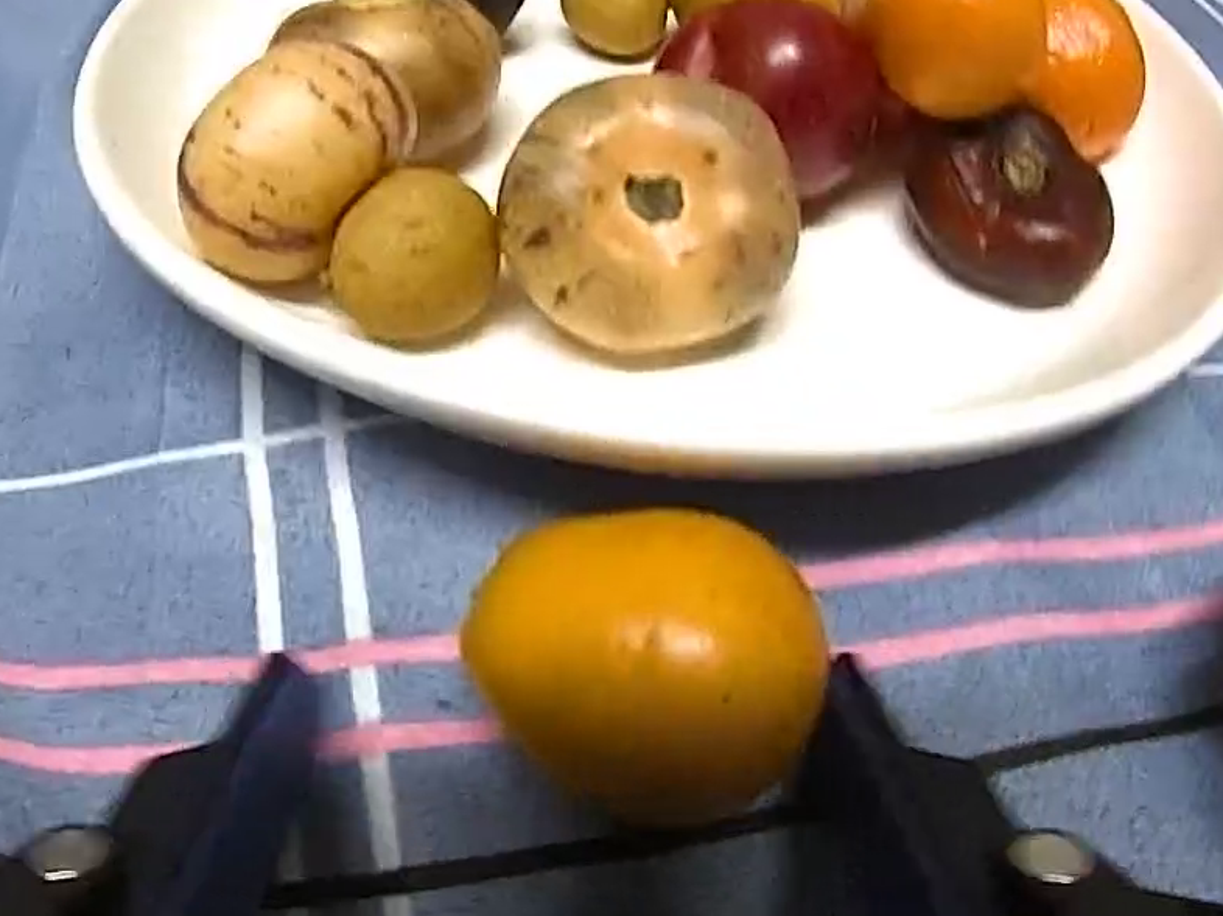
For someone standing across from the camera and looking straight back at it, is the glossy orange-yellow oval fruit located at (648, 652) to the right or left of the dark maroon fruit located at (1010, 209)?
Right.
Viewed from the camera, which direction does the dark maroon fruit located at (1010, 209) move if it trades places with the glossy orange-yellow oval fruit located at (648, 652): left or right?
Left.
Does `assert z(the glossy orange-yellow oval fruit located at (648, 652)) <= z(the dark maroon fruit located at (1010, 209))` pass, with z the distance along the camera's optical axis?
Yes.
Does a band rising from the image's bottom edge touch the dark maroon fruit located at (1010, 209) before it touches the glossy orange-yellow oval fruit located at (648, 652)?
No.
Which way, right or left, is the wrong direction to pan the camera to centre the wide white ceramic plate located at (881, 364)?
Left.
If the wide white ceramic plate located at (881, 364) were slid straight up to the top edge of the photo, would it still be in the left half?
No.
